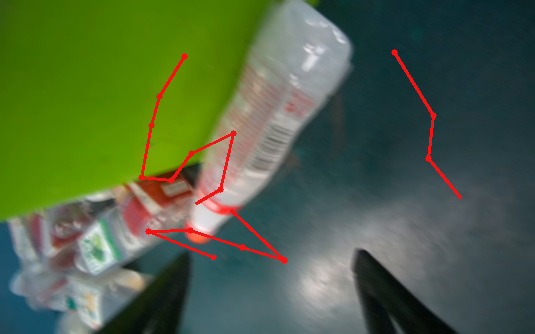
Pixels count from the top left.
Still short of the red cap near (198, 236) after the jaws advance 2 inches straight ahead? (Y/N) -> Y
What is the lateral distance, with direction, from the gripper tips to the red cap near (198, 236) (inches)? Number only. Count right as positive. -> -2.6
